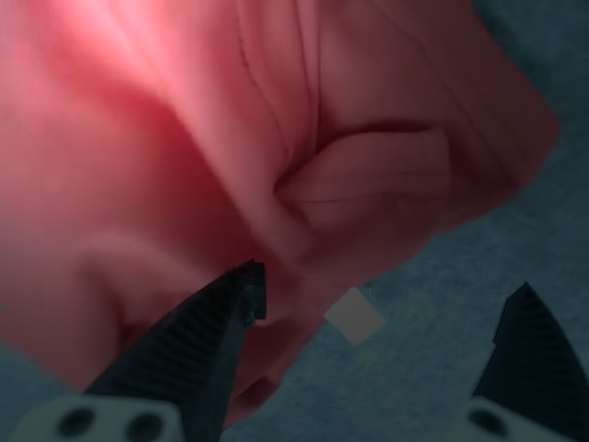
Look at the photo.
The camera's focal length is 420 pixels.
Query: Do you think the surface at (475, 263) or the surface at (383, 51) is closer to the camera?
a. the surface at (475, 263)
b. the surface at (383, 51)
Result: b.
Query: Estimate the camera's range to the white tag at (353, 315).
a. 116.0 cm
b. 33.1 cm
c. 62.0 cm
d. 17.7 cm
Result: d.
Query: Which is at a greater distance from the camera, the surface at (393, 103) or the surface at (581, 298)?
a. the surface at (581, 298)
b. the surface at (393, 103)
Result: a.
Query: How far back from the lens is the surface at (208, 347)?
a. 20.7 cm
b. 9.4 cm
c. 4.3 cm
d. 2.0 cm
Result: b.
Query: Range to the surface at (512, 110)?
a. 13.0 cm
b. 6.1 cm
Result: a.
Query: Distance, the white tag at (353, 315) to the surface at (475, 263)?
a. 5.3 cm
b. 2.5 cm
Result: a.
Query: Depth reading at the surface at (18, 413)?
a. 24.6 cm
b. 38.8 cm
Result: a.
